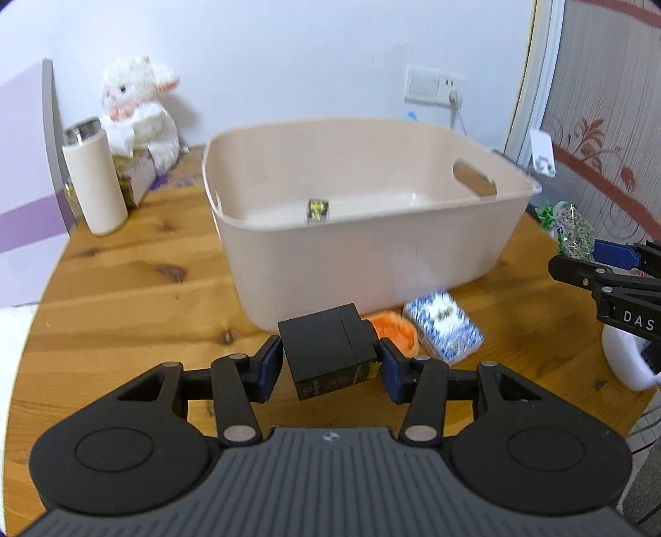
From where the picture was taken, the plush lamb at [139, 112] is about 0.389 metres away.
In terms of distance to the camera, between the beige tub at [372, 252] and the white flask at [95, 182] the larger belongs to the white flask.
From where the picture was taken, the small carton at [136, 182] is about 0.387 metres away.
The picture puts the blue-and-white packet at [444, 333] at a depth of 0.240 metres.
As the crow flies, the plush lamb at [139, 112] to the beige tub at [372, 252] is 0.469 metres.
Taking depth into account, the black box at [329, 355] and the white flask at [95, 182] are 0.373 metres apart.
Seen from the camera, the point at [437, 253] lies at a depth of 0.232 metres.
